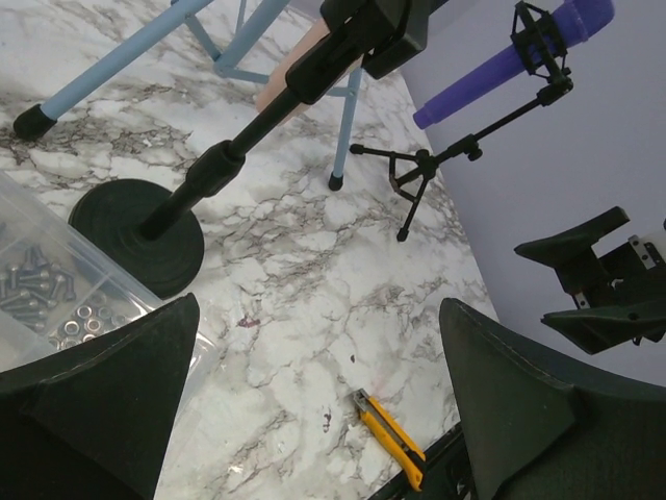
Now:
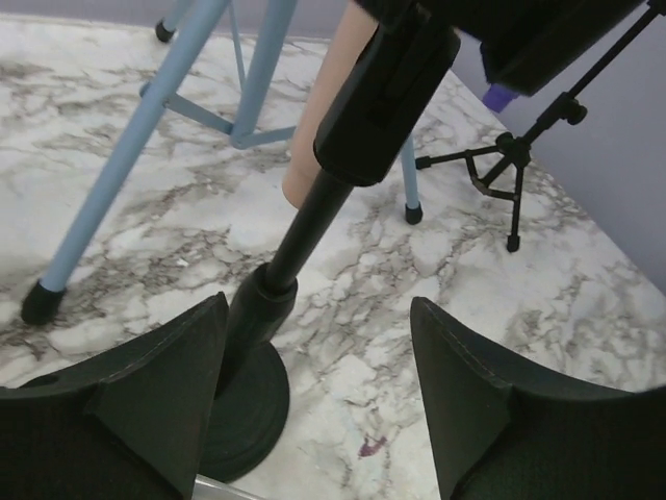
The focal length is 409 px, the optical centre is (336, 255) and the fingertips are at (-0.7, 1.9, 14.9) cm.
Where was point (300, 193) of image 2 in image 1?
[265, 103]
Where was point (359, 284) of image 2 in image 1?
[276, 214]
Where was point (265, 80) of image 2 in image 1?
[259, 31]
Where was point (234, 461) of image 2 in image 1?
[150, 286]
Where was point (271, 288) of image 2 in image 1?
[230, 155]
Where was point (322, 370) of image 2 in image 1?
[229, 259]
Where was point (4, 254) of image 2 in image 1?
[6, 76]
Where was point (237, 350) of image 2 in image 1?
[182, 199]
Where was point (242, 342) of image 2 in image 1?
[193, 190]
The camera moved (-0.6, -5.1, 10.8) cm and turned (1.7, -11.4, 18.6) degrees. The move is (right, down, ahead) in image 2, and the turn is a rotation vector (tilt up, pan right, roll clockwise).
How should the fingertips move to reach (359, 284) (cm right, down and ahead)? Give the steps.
Match in image 1: (276, 214)
Lens distortion: small
With the camera's turn undone = (276, 214) rotated by (-1.7, 11.4, -18.6) degrees = (349, 234)
Disparity in y = 234 - 284 = -50 px
Pixels from centre = 234 - 255 = -21 px
Depth = (focal length × move down - pixels from centre × move ahead) / disparity = (409 × (-5.1) - (-21) × 10.8) / (-50) = (-2085.9 - (-226.8)) / (-50) = -1859.1 / (-50) = 37.2 cm
Right of the camera = (x - centre x) × depth / focal length = (359 - 336) × 37.2 / 409 = 2.1 cm
Down from the camera = (y - centre y) × depth / focal length = (284 - 255) × 37.2 / 409 = 2.6 cm
Offset = (right, down, depth) - fingertips = (2.1, 2.6, 37.2) - (-0.7, 1.9, 14.9) = (2.8, 0.7, 22.3) cm
Between the fingers? no
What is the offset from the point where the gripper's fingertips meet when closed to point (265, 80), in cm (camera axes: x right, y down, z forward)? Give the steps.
Match in image 1: (259, 31)
Lens distortion: small, but the shift is too small to rely on once the turn is undone
Depth by eye ≈ 32.1 cm
Right of the camera = (x - centre x) × depth / focal length = (265 - 336) × 32.1 / 409 = -5.6 cm
Down from the camera = (y - centre y) × depth / focal length = (80 - 255) × 32.1 / 409 = -13.7 cm
Offset = (right, down, depth) - fingertips = (-5.6, -13.7, 32.1) - (-0.7, 1.9, 14.9) = (-4.9, -15.6, 17.2) cm
Between the fingers? no
